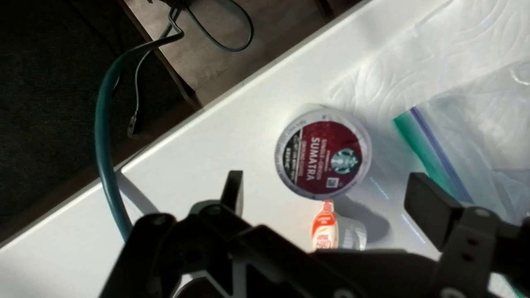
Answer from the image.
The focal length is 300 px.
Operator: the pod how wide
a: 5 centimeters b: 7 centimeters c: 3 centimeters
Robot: a
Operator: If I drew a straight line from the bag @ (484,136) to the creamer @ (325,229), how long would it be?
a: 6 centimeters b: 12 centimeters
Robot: b
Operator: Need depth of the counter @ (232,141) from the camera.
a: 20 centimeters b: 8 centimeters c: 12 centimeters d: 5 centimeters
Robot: a
